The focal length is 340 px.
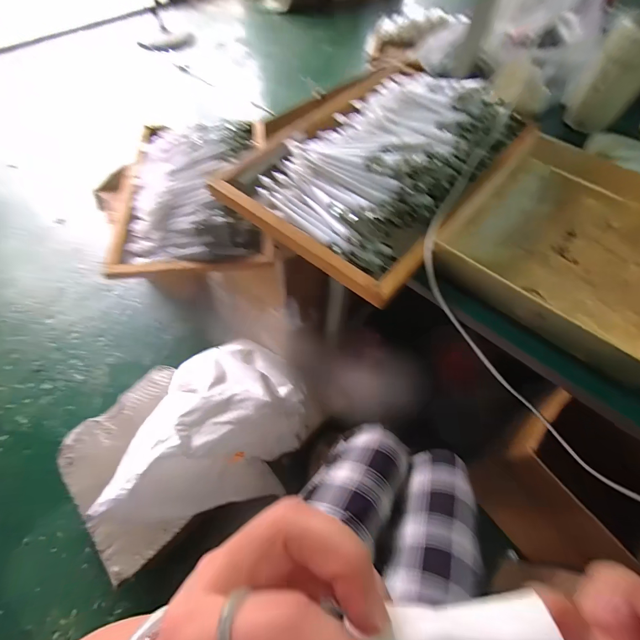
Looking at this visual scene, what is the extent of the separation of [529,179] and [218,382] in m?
0.768

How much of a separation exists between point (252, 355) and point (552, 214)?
0.793 metres

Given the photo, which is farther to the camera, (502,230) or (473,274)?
(502,230)

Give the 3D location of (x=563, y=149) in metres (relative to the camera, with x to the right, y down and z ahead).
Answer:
(0.390, -0.273, 0.540)

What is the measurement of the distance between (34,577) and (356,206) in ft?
4.166

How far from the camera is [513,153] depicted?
51.4 centimetres

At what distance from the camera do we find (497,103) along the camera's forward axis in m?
0.519

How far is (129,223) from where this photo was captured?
66.7cm

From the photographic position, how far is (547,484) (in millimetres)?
684

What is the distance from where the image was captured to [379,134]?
1.600 ft

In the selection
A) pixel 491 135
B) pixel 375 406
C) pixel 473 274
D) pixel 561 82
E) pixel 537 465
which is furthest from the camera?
pixel 375 406

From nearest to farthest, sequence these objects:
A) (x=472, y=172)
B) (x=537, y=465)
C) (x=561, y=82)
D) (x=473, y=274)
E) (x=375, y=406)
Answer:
(x=473, y=274) < (x=472, y=172) < (x=561, y=82) < (x=537, y=465) < (x=375, y=406)

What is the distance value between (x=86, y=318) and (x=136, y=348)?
0.238 meters

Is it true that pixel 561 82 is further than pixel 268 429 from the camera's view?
No

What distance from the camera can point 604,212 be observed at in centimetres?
49.3

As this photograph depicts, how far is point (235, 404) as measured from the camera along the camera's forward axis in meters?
0.786

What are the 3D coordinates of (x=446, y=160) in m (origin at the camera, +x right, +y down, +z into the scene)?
(0.171, -0.214, 0.453)

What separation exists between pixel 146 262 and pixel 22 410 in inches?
35.49

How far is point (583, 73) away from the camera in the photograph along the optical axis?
0.584m

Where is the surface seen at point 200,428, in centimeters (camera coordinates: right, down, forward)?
(-24.6, 22.4, 69.7)

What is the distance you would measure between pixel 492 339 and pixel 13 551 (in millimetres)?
1312

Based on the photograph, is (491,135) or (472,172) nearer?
(472,172)

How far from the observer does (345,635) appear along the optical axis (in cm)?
9.9
